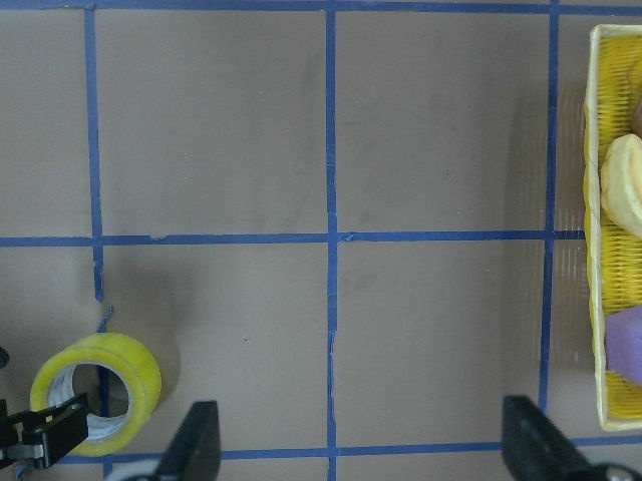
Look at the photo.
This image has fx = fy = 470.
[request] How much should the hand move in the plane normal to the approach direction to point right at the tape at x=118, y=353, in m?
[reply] Left by 0.211m; down by 0.079m
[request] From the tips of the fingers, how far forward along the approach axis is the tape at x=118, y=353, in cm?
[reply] 27.9cm
